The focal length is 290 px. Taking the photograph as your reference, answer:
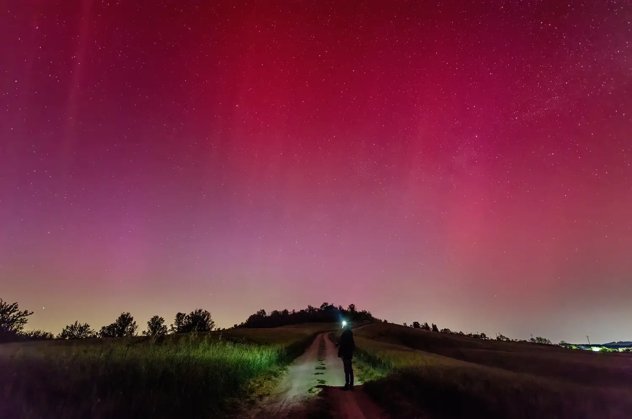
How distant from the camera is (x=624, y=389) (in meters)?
14.6

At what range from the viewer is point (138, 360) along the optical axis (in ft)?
28.0

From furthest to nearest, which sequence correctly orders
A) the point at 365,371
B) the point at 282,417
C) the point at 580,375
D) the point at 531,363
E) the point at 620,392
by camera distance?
the point at 531,363 > the point at 580,375 > the point at 365,371 > the point at 620,392 > the point at 282,417

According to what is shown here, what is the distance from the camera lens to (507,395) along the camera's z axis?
9.45 metres

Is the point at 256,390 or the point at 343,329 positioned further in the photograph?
the point at 343,329

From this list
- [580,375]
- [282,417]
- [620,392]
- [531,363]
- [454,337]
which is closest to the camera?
[282,417]

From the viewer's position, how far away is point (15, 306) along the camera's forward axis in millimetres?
43125

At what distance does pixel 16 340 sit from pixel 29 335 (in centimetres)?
954

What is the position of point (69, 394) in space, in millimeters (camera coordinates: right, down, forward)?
(-4761, 3572, 5551)

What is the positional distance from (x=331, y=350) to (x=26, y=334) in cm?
3996

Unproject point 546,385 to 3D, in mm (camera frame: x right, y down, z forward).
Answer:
(9404, 7184, 11727)

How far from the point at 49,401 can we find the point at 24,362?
173 centimetres

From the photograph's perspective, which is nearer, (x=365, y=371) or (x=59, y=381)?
(x=59, y=381)

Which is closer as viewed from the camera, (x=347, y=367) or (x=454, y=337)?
(x=347, y=367)

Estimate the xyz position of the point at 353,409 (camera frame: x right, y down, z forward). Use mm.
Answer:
(1219, 6547, 9383)

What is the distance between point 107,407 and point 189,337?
29.5 ft

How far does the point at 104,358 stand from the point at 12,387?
3127 mm

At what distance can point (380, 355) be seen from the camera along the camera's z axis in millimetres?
21688

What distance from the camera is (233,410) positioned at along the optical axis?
8977 millimetres

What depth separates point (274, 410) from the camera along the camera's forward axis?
9.32 m

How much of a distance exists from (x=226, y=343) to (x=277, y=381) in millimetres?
5212

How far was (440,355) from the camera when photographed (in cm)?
3575

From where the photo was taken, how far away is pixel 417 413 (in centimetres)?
883
